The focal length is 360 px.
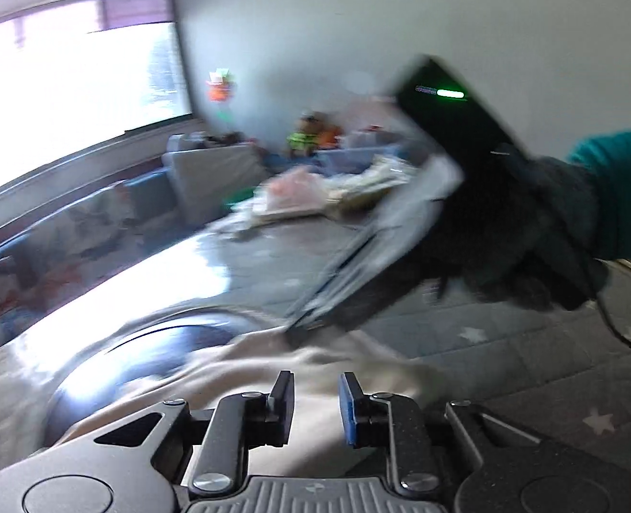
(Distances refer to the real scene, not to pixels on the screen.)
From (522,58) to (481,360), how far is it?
158.3cm

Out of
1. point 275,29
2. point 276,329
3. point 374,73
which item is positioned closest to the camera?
point 276,329

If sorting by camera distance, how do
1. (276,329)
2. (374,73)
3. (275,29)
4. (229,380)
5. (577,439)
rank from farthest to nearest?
(275,29), (374,73), (276,329), (229,380), (577,439)

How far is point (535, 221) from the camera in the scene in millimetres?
150

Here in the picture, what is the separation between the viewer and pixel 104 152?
2224 millimetres

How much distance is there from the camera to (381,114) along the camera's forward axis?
179.2cm

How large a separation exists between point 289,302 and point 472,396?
204 mm

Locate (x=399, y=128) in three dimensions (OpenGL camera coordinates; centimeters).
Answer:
(43.4, 68.2, -175.7)

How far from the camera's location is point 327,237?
505mm

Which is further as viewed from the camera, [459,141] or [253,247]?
[253,247]

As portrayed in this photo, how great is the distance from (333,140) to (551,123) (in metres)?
1.18

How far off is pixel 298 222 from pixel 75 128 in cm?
252.4

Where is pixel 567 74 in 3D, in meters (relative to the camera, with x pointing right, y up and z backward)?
(1.067, 0.822, -1.092)

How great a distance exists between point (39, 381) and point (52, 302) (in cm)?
142.5

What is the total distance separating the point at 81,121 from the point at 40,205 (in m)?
0.79

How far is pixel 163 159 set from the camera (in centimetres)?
227.4

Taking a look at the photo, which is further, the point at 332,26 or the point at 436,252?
the point at 332,26

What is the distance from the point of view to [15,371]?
0.32m

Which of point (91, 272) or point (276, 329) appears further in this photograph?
point (91, 272)

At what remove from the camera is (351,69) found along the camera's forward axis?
1.77 m

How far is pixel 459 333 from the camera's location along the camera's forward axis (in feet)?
0.85

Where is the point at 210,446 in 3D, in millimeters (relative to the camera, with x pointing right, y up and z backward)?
(-25, -43, -71)

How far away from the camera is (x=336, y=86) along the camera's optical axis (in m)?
1.88
